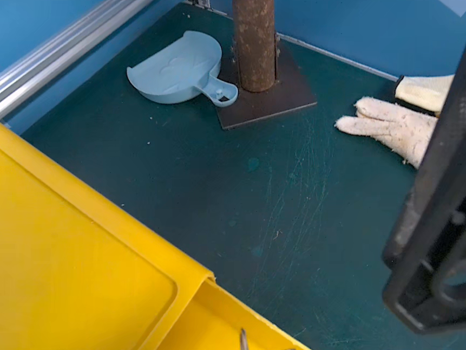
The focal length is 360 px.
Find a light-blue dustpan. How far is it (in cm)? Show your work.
Location: (177, 73)
Edge pixels: (155, 101), (221, 59)
Size in pixels = √((221 − 155)² + (101 − 59)²) = 78 px
True size ≈ 11.3 cm
Depth = focal length × true size / size in pixels = 360 × 11.3 / 78 = 52.2 cm
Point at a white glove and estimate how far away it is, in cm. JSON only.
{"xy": [401, 127], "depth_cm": 46.1}
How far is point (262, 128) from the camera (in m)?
0.491
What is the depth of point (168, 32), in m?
0.606
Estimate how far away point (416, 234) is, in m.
0.081
